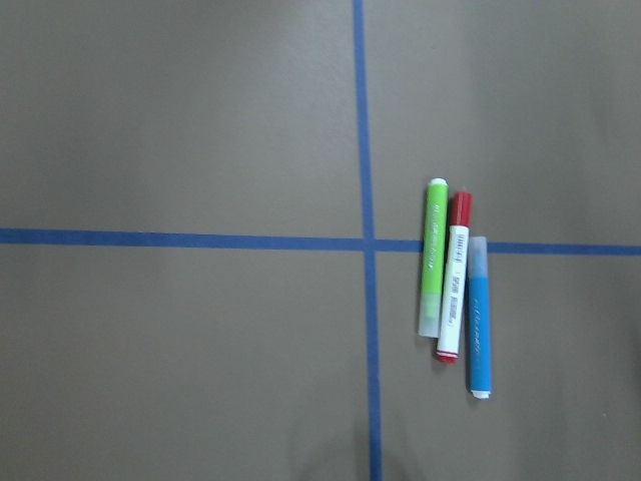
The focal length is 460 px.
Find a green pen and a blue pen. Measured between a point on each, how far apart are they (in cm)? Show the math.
Green pen: pixel (437, 190), depth ≈ 39.0 cm
Blue pen: pixel (477, 258), depth ≈ 39.4 cm
Gap in the image plane ≈ 6.6 cm
Depth gap = 39.4 - 39.0 = 0.4 cm
Total distance = sqrt(gap in the image plane^2 + depth gap^2) = sqrt(6.6^2 + 0.4^2) = 6.6 cm
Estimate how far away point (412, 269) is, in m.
0.385
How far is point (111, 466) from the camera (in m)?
0.294
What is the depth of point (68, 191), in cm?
31.3
